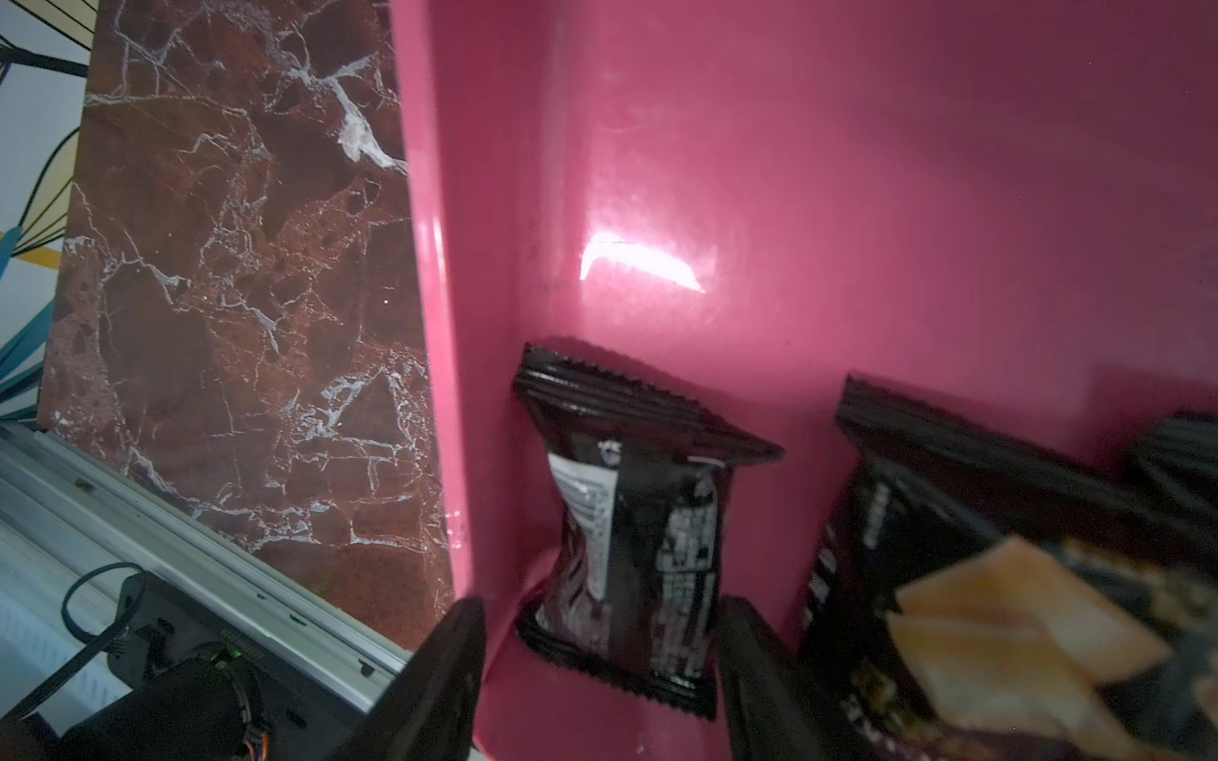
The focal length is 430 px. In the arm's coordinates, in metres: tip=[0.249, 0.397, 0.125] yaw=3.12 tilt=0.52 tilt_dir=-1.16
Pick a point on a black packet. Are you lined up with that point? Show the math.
Black packet: pixel (644, 455)
Spot straight below the gripper: (601, 618)
Gap right in the picture ≈ 0.011 m
Gap up in the picture ≈ 0.036 m
Picture right, in the arm's axes = (cos(yaw), sin(yaw)) = (cos(3.12), sin(3.12)) = (-1.000, 0.022)
Picture up, in the arm's axes = (-sin(yaw), cos(yaw)) = (-0.022, -1.000)
Move = gap right × picture right + gap up × picture up = 0.011 × (-1.000, 0.022) + 0.036 × (-0.022, -1.000) = (-0.012, -0.036) m
Goal = tip + move = (0.249, 0.397) + (-0.012, -0.036) = (0.237, 0.361) m
Length of the move = √((-0.012)² + (-0.036)²) = 0.038 m
Lined up (within 0.02 m)? 0.038 ≥ 0.02, so no
